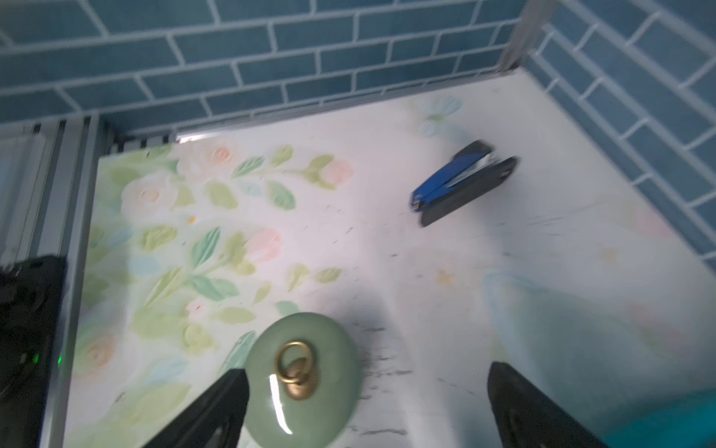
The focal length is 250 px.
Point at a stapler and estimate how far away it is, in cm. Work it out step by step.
Position in the image: (476, 171)
Edge pixels: (451, 160), (474, 198)
Span in the image = √((474 - 451)² + (198 - 160)²) = 44 px
Physical span ≈ 5.5 cm
Distance from the camera = focal length · physical span / span in the image = 250 · 5.5 / 44 = 31.2 cm
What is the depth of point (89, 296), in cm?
25.6
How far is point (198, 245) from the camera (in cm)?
28.6
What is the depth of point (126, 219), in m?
0.30
